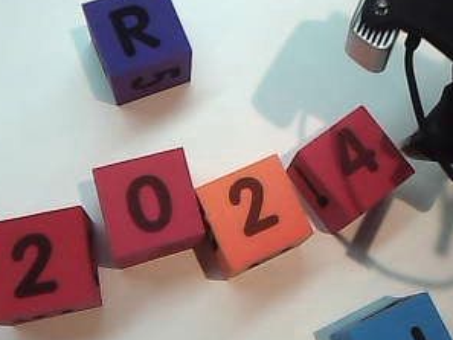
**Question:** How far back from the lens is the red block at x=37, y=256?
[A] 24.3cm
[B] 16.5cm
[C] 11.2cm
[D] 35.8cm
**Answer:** D

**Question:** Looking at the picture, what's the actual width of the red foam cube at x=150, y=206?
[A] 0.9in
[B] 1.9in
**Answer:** B

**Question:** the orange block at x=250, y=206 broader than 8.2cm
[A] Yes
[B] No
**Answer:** B

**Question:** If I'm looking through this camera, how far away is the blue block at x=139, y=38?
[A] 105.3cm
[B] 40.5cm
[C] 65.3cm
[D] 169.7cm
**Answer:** B

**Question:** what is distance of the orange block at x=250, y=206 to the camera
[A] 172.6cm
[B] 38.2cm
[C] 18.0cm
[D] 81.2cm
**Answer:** B

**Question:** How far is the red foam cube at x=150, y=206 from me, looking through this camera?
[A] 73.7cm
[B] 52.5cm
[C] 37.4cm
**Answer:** C

